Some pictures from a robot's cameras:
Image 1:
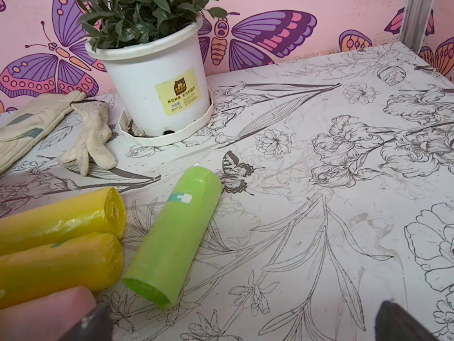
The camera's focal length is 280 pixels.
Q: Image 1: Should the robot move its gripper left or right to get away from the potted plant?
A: Right.
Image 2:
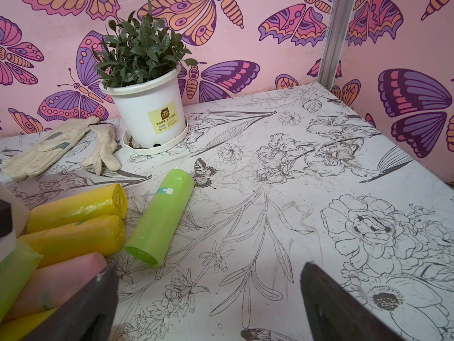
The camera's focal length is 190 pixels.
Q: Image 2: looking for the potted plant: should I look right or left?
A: Left.
